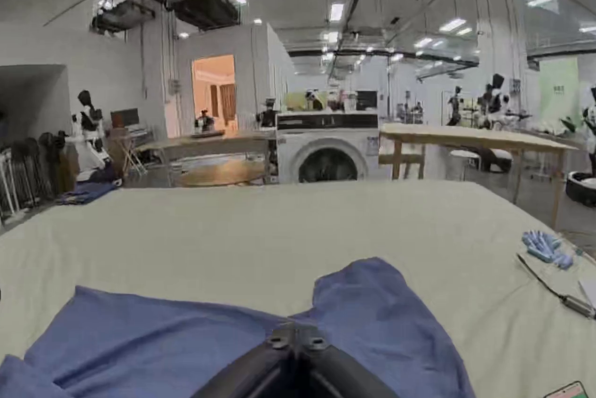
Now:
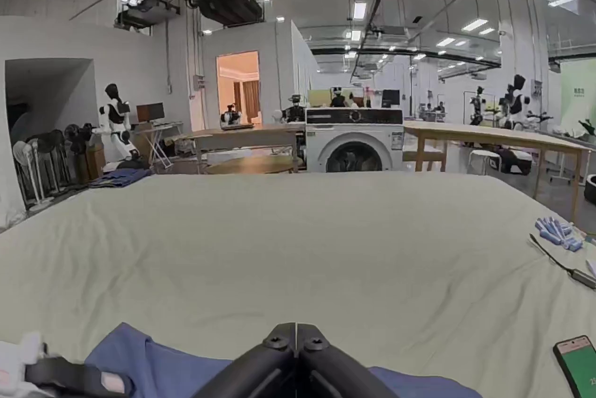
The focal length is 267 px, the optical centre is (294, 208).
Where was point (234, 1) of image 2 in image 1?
[209, 4]
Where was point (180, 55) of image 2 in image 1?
[155, 59]
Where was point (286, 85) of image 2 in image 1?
[262, 88]
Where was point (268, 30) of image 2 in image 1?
[244, 32]
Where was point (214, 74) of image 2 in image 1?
[190, 78]
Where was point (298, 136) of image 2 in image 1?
[270, 142]
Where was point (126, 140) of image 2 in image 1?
[99, 148]
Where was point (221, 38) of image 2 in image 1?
[196, 42]
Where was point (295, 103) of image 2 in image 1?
[269, 107]
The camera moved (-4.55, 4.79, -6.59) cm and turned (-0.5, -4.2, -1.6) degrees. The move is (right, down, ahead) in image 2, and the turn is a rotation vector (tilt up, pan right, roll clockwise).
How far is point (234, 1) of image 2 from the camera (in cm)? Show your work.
Same point in image 1: (209, 4)
Lens distortion: too large to triangulate
Depth by eye: about 426.7 cm
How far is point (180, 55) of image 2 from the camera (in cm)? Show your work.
Same point in image 1: (155, 59)
Lens distortion: too large to triangulate
Depth by eye: about 527.2 cm
